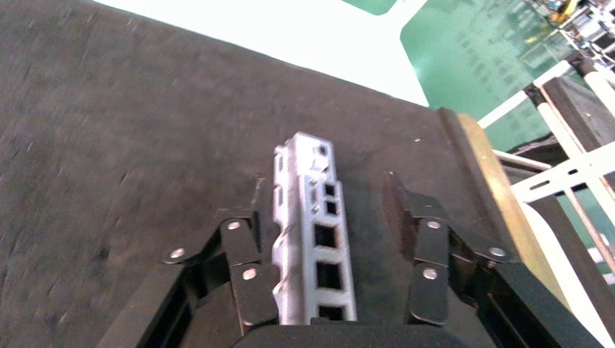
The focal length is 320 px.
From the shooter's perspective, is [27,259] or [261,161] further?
[261,161]

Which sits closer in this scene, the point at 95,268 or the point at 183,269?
the point at 183,269

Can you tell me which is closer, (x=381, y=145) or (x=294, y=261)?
(x=294, y=261)

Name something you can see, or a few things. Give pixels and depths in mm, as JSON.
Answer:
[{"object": "black container", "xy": [109, 145], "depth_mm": 158}]

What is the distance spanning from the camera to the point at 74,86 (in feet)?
0.53

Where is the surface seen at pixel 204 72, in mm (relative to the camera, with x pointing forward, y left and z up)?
(208, 69, 70)

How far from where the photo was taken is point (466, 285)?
4.34 inches

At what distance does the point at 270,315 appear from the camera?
0.08m

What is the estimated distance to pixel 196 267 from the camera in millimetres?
102

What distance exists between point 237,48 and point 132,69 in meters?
0.08

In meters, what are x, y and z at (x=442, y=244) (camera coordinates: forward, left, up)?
(0.106, -0.046, -0.023)

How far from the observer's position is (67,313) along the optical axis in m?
0.12

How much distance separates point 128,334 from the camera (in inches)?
2.94

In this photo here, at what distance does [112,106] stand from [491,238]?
30.0cm

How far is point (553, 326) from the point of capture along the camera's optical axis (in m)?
0.08

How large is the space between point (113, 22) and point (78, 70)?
4.5cm

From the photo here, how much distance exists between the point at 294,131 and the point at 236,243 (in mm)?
129

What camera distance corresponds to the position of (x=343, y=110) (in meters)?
0.26
